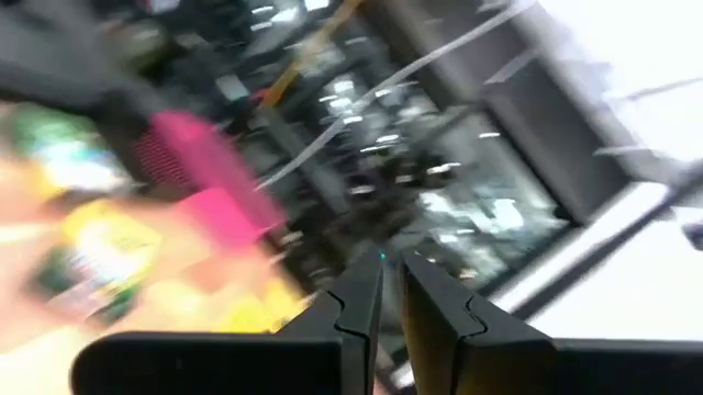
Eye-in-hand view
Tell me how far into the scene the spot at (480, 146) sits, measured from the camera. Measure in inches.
Approximately 121.7 inches.
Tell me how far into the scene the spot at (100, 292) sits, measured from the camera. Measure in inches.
Approximately 12.5 inches.
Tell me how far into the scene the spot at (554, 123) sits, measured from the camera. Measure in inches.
Approximately 118.0 inches.
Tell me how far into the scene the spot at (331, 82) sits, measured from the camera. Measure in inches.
Approximately 48.2 inches.
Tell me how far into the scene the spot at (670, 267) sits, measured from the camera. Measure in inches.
Approximately 84.9 inches.
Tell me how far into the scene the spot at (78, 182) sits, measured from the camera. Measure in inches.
Approximately 13.8 inches.
